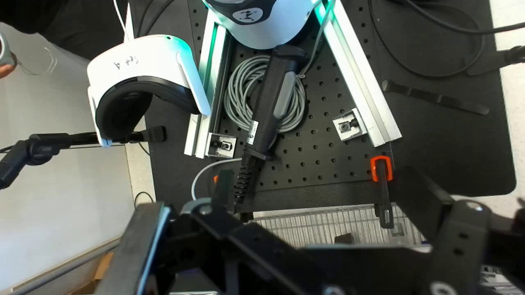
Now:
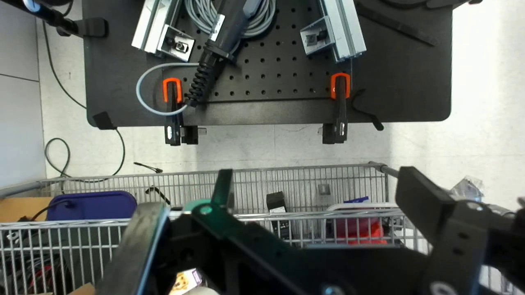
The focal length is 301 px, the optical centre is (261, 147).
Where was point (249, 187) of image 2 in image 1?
[316, 230]
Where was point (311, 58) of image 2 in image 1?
[347, 143]
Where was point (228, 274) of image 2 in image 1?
on the gripper
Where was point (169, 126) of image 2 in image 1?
hidden
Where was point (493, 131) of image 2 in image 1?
out of view
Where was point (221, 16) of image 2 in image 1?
[255, 122]
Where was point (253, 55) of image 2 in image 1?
[291, 145]
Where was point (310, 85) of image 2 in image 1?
[350, 168]
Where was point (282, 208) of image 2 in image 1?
hidden
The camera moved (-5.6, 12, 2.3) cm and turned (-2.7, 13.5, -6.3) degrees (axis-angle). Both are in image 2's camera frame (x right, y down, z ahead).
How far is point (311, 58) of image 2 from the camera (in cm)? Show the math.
Match in image 1: (347, 143)
Lens distortion: small
Without the rotation = (347, 143) rotated by (2.7, -13.5, 6.3) degrees = (275, 134)
Parallax in y = 134 - 58 = 76 px
Pixels from centre = 134 - 147 = -13 px
Depth = (focal length * move down - pixels from centre * move ahead) / parallax = (301 * 12 - (-13) * 2.3) / 76 = (3612 - (-29.9)) / 76 = 3641.9 / 76 = 47.9 cm
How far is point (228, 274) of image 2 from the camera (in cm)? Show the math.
Match in image 1: it moves with the camera, so can't triangulate
Depth by eye: about 9.8 cm
